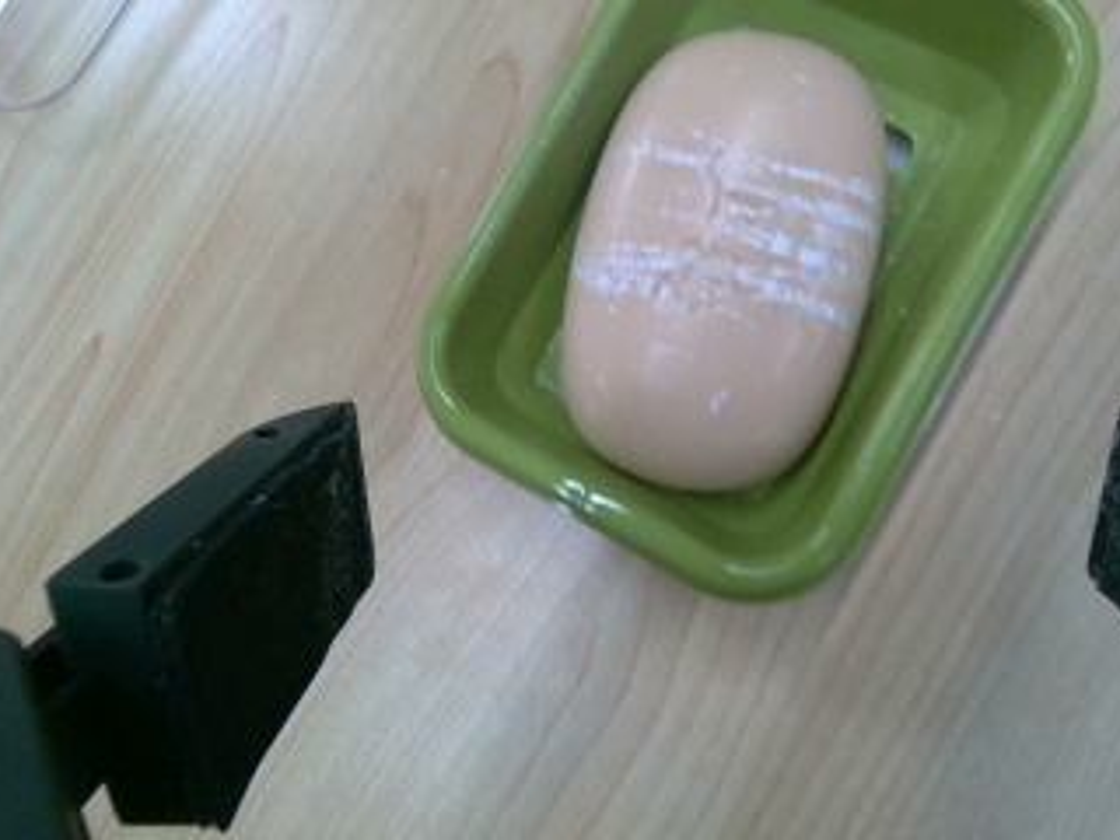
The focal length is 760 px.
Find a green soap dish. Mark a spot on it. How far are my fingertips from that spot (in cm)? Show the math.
Where the fingertips would meet: pixel (719, 433), depth: about 11.2 cm
Green soap dish: pixel (978, 68), depth: about 15.6 cm
Forward = object depth - fingertip depth = 15.6 - 11.2 = 4.4 cm
Right of the fingertips: about 5.8 cm
Down from the fingertips: about -7.5 cm
Distance = sqrt(forward^2 + right^2 + down^2) = sqrt(4.4^2 + 5.8^2 + (-7.5)^2) = 10.5 cm
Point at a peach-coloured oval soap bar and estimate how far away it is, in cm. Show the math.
Pixel: (726, 250)
Edge pixels: (581, 224), (866, 295)
Size in pixels = sqrt((866 - 581)^2 + (295 - 224)^2) = 294 px
True size: about 5.6 cm
Distance from the camera = focal length * true size / size in pixels = 760 * 5.6 / 294 = 14.5 cm
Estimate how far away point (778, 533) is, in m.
0.14
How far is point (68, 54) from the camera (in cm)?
21.4
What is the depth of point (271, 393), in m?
0.19
